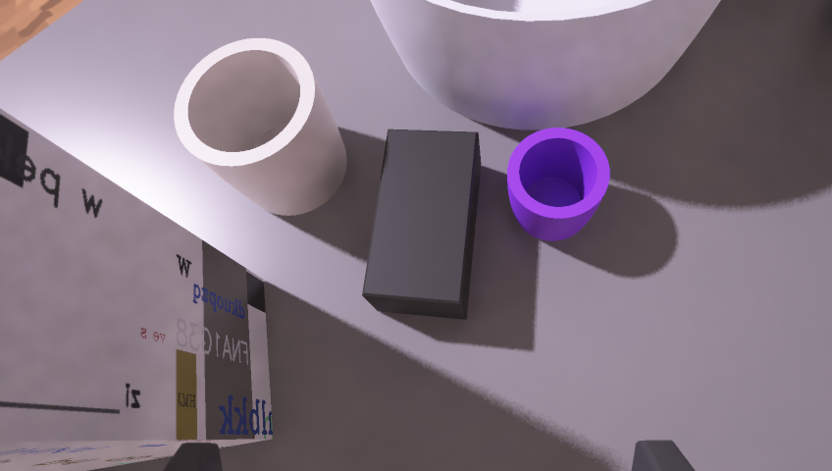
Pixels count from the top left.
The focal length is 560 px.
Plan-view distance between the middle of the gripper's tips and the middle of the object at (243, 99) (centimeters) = 13
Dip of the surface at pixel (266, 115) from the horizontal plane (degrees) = 86
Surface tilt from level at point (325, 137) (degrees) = 88
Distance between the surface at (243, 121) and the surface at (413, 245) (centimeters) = 9
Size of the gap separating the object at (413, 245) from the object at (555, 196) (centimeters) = 1
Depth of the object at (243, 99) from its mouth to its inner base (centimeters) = 4
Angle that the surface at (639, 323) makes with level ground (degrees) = 0
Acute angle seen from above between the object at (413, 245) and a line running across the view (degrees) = 83
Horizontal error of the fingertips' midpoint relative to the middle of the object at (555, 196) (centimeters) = 9
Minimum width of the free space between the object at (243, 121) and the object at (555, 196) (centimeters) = 6
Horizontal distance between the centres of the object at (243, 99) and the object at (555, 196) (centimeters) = 10
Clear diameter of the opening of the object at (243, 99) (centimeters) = 4
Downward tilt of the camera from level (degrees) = 69
